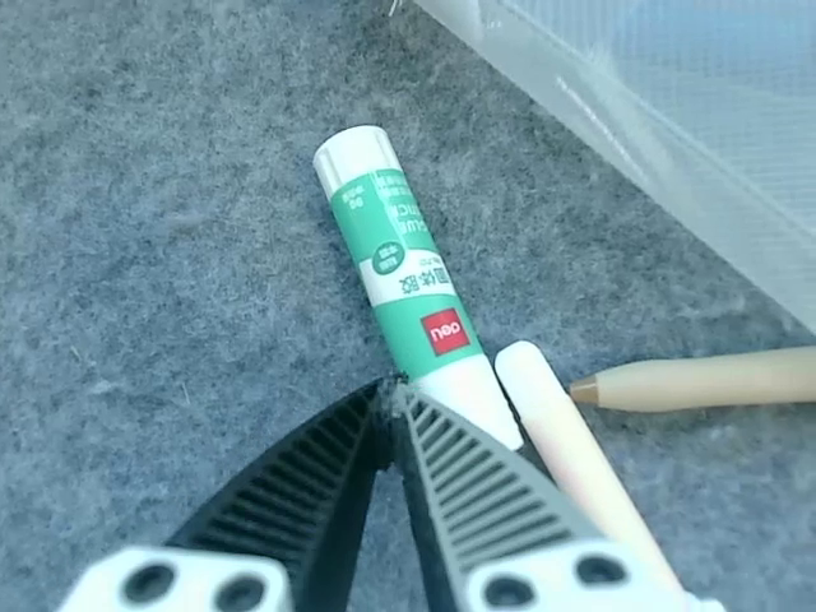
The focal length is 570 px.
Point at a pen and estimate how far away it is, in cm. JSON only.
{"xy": [574, 458], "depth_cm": 11.8}
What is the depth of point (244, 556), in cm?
8.1
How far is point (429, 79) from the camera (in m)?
0.15
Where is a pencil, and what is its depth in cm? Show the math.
Location: (701, 378)
Endpoints: (692, 359), (695, 408)
Size in pixels = √((695 − 692)² + (408 − 359)²) = 49 px
Actual size ≈ 1.0 cm
Distance = focal length × actual size ÷ size in pixels = 570 × 1.0 ÷ 49 = 11.6 cm
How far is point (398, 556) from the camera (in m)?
0.13
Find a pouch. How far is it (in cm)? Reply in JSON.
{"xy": [664, 116], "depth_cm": 13.1}
